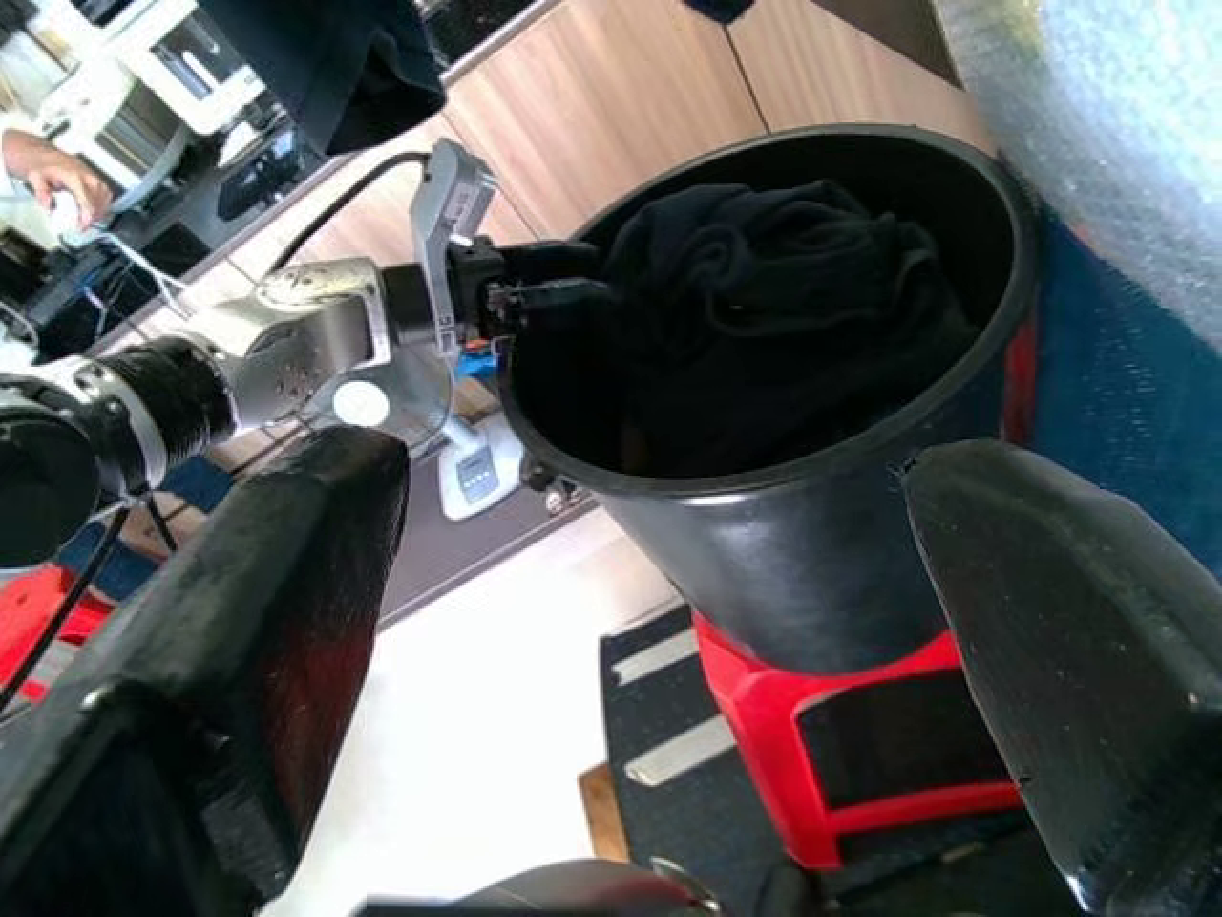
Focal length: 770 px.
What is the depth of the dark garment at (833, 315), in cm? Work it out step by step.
Physical size ≈ 20.1 cm
Endpoints: (612, 341), (958, 301)
Apparent size = √((958 − 612)² + (341 − 301)²) = 348 px
Depth = focal length × physical size ÷ apparent size = 770 × 20.1 ÷ 348 = 44.5 cm
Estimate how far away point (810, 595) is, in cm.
41.9
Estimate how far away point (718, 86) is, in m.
1.168
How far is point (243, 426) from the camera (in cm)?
34.7
